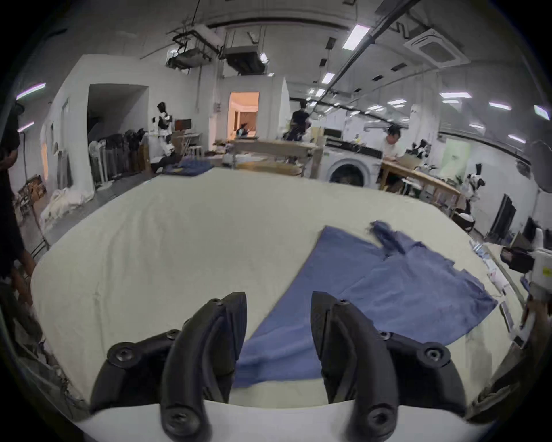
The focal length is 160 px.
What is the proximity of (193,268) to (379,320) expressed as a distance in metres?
0.36

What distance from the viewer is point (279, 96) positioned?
15.732 ft

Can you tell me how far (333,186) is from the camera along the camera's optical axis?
2.963 feet

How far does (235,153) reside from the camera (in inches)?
60.89

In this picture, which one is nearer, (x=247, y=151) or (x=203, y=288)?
(x=203, y=288)

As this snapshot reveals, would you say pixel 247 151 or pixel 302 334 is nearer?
pixel 302 334

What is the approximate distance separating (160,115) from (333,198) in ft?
12.04

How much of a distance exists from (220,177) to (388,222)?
820 millimetres

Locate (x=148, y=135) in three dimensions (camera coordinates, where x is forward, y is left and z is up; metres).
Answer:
(2.418, 2.682, 1.813)

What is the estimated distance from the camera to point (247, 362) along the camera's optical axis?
0.514ft

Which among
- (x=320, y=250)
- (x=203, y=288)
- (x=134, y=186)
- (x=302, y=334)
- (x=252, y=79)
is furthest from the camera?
(x=252, y=79)

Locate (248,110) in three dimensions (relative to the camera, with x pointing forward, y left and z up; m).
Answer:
(5.271, 1.047, 4.247)

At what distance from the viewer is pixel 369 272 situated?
1.012ft

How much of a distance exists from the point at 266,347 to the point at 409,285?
331mm

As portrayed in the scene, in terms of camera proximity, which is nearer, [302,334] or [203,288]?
[302,334]

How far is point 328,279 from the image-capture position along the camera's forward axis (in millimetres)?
292

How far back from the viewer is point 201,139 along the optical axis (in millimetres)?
4927

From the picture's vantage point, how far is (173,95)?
133.01 inches

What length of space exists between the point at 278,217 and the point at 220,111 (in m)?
6.47

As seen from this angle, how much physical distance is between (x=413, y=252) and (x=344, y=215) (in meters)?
0.28

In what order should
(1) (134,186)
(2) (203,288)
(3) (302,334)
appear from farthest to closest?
(1) (134,186)
(2) (203,288)
(3) (302,334)

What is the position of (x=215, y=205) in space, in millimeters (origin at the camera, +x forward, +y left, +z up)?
(519, 202, 52)

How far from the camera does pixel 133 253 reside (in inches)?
10.99
